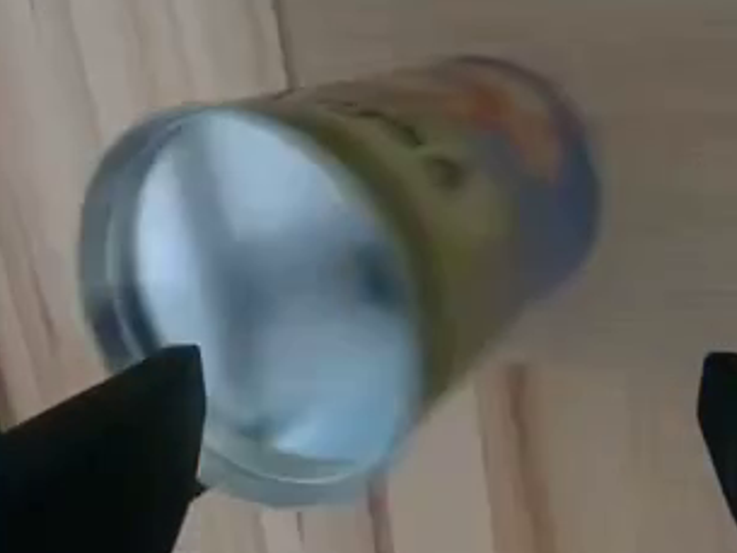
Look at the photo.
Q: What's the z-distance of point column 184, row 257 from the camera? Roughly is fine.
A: Approximately 5 inches
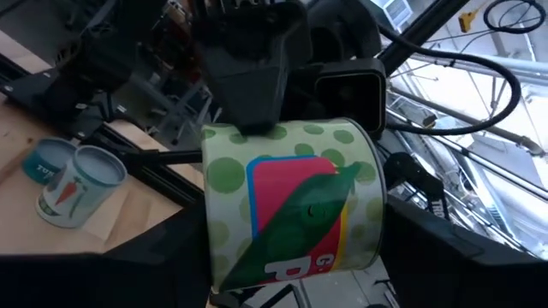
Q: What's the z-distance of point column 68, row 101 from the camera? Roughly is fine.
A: Approximately 17 inches
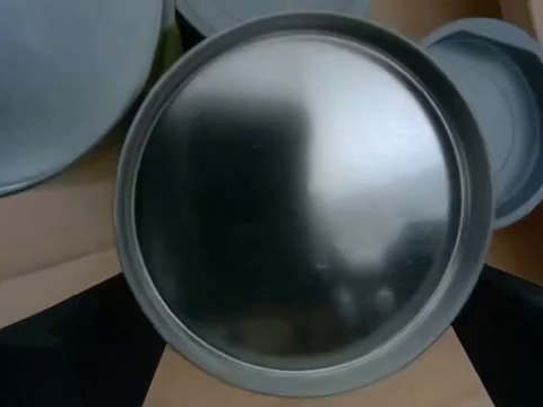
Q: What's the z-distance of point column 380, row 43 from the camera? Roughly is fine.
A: Approximately 3 inches
